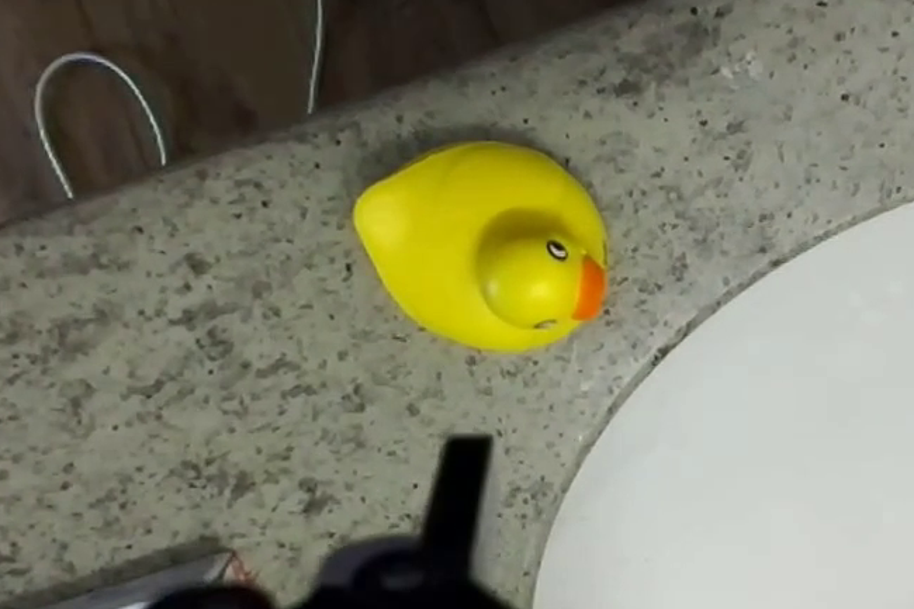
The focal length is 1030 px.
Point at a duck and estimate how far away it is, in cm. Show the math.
Location: (436, 248)
Edges: (393, 299), (590, 196)
Span in pixels = sqrt((590 - 393)^2 + (299 - 196)^2) = 222 px
Physical span ≈ 7.8 cm
Distance = focal length * physical span / span in pixels = 1030 * 7.8 / 222 = 36.2 cm
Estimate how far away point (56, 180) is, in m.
1.215
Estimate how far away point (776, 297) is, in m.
0.395
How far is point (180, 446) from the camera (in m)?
0.401
